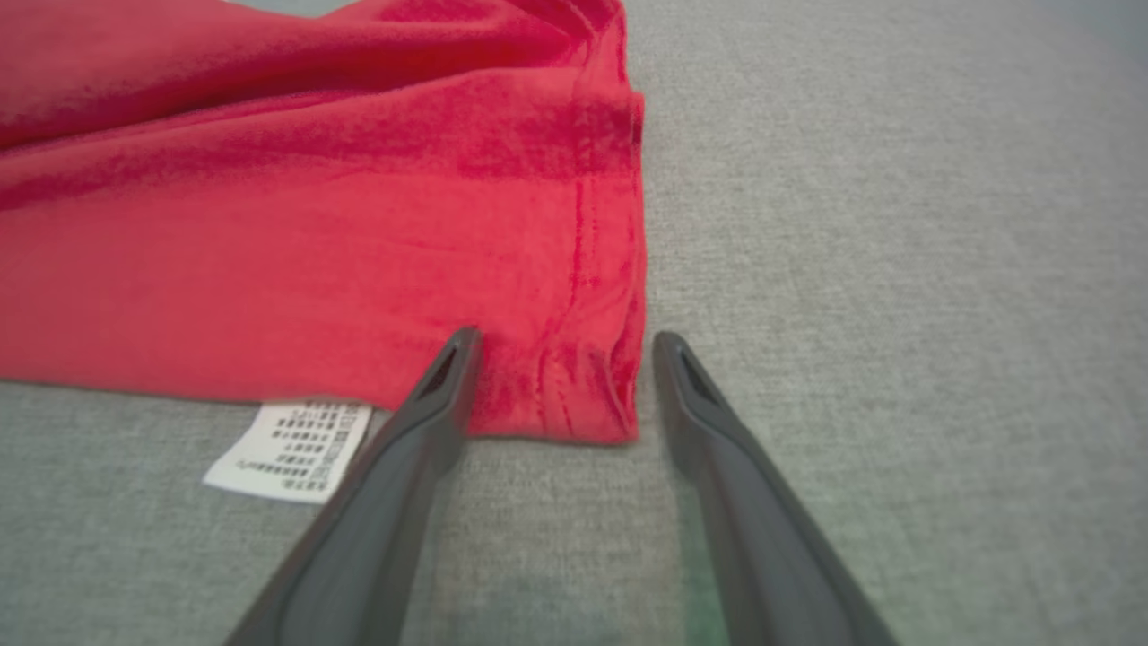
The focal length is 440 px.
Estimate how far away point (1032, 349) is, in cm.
9.8
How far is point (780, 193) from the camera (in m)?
0.129
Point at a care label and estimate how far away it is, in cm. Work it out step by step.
Location: (292, 448)
Endpoints: (280, 500), (293, 401)
Size in the image = √((293 - 280)² + (500 - 401)²) = 100 px
Actual size ≈ 2.1 cm
Distance = focal length · actual size / size in the image = 440 · 2.1 / 100 = 9.2 cm
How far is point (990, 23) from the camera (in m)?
0.200
